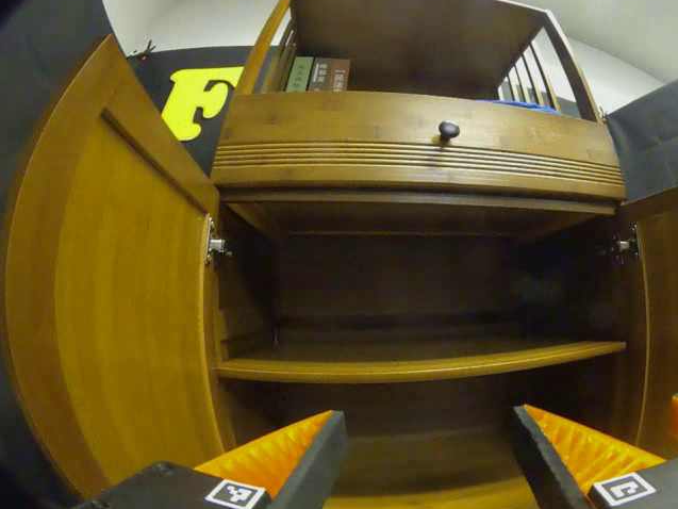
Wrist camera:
Which one's nearer, point <576, 343> or point <646, 280>?
Answer:
Point <646, 280>.
What's the camera depth reading for point <229, 464>? Use cm.
Answer:
9.5 cm.
Depth reading at point <184, 311>? Use cm.
Answer:
30.4 cm.
Can you tell me which is farther away, point <618, 190> or point <590, 45>?
Answer:
Point <590, 45>.
Report the depth value at point <531, 290>. Use cm.
Answer:
62.2 cm.
